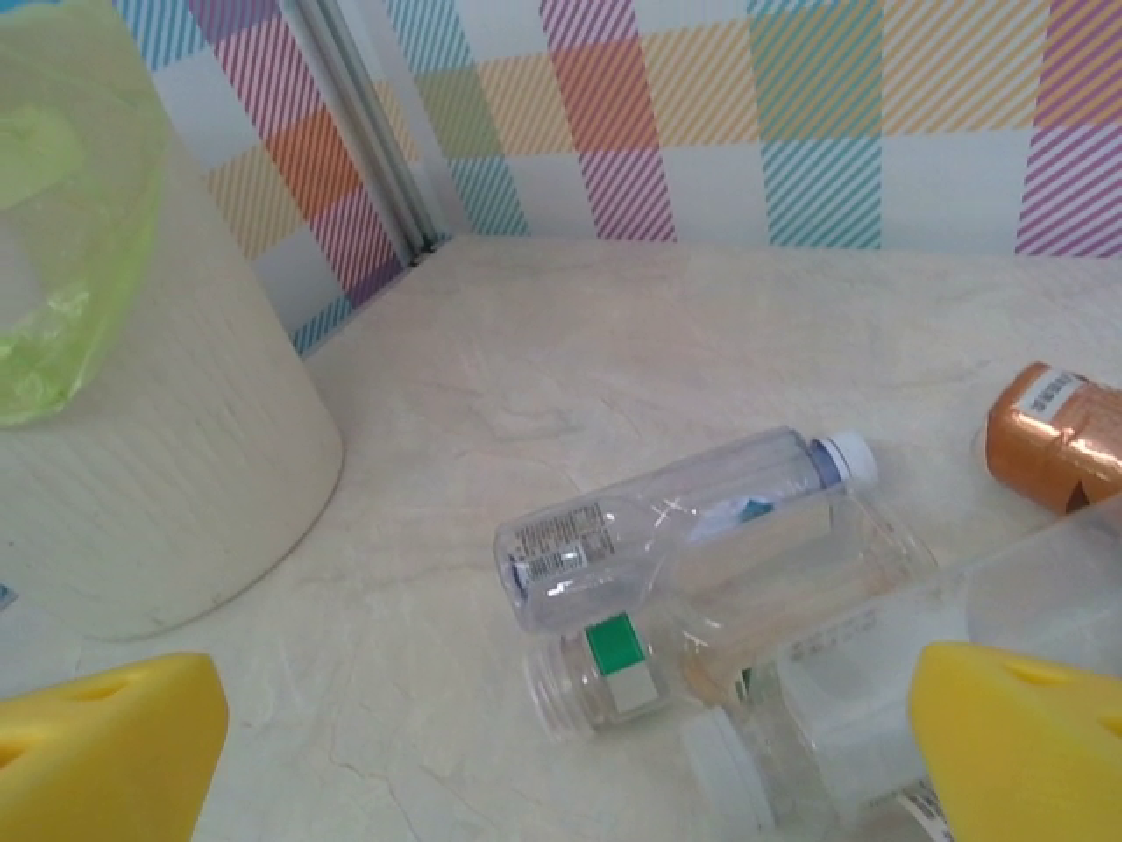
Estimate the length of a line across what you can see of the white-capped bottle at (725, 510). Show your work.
Real span ≈ 18.0 cm
Endpoints: (506, 589), (872, 458)
Apparent span = √((872 − 506)² + (589 − 458)²) = 389 px
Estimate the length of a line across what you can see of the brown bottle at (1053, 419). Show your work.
Real span ≈ 5.9 cm
Endpoints: (1053, 369), (1053, 509)
Apparent span = 509 − 369 = 140 px
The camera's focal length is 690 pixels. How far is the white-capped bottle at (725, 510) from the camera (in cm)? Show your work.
Distance from the camera = focal length × real span / apparent span = 690 × 18.0 / 389 = 31.9 cm
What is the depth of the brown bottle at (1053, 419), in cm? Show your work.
Distance from the camera = focal length × real span / apparent span = 690 × 5.9 / 140 = 29.1 cm
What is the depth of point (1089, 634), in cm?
22.6
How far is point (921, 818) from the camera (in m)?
0.194
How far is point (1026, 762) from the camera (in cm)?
7.1
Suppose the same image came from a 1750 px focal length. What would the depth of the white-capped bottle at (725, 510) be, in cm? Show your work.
Distance from the camera = focal length × real span / apparent span = 1750 × 18.0 / 389 = 81.0 cm
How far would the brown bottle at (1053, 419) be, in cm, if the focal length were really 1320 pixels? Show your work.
Distance from the camera = focal length × real span / apparent span = 1320 × 5.9 / 140 = 55.6 cm
